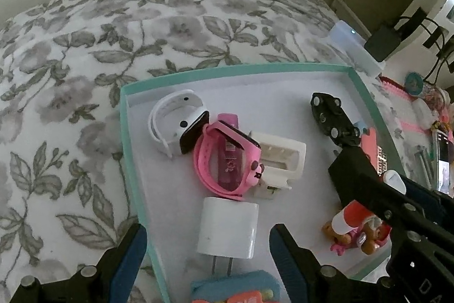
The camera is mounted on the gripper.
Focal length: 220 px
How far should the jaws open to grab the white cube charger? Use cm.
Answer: Looks like 4.1 centimeters.
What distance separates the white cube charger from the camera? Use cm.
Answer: It's 15.1 centimeters away.
